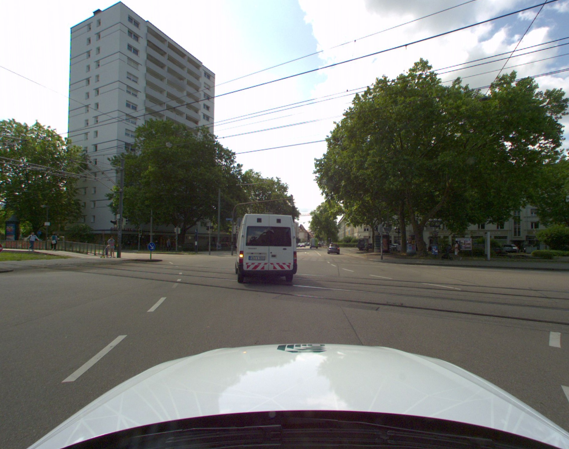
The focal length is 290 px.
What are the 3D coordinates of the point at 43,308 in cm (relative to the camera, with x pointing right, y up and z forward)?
(-534, -185, 668)

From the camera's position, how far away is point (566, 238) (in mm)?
33765

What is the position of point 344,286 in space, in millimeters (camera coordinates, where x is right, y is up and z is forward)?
(1893, -1932, 8984)

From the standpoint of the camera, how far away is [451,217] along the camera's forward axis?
109 feet

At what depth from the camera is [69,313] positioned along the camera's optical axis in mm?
6138

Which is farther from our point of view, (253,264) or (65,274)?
(65,274)

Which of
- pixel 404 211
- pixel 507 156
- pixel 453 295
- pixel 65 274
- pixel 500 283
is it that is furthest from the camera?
pixel 404 211

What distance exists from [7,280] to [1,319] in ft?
22.2

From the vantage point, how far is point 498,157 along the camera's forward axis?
75.9 ft

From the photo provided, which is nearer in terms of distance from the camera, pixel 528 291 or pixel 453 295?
pixel 453 295

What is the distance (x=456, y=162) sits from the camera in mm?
23084

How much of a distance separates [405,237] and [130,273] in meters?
33.6

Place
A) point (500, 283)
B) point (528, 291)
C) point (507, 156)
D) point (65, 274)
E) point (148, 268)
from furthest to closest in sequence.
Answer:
point (507, 156) → point (148, 268) → point (65, 274) → point (500, 283) → point (528, 291)

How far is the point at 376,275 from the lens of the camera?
12119 millimetres

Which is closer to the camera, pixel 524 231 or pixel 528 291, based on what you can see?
pixel 528 291

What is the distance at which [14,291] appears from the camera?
348 inches

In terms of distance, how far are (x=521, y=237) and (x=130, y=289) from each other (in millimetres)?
80475

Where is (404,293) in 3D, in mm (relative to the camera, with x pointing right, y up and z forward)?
(3374, -1904, 7964)

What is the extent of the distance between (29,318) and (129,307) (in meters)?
1.69

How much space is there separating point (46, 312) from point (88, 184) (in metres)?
63.3

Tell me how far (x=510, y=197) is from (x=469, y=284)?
1728 cm

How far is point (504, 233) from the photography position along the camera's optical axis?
65.4 m

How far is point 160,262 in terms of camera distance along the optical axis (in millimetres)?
19046
